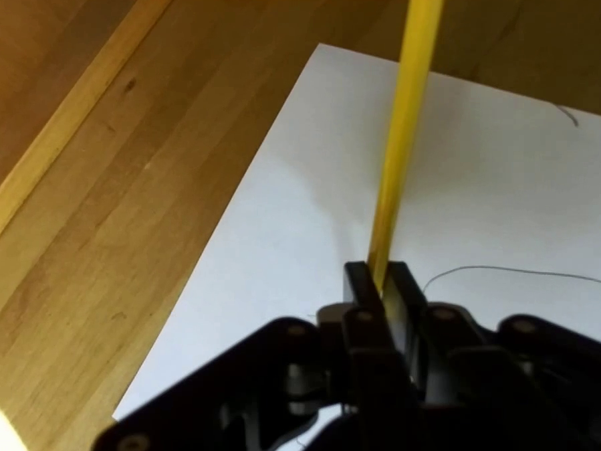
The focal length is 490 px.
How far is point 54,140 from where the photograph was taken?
302 mm

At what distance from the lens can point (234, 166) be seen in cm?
25.9

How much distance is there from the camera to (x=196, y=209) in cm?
26.0

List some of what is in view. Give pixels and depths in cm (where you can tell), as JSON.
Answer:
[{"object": "pencil", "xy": [406, 118]}, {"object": "white paper", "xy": [275, 239], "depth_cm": 23.8}]

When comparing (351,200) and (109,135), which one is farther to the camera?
(109,135)

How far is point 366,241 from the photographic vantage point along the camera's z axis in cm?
22.0

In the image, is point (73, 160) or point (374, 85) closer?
point (374, 85)

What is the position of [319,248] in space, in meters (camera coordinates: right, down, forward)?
(0.009, 0.011, 0.228)

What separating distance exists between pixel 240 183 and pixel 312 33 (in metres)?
0.090

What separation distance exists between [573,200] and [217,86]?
189 millimetres

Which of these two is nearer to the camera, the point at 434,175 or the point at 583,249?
the point at 583,249

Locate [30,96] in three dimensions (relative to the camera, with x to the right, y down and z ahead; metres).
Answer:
(-0.169, -0.080, 0.305)

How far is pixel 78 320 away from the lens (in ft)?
0.873

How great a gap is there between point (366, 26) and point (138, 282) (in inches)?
7.03

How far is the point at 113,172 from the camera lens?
28.9 cm

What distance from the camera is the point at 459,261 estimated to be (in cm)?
20.3

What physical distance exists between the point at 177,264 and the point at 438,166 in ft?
0.453

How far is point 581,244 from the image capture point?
0.189m
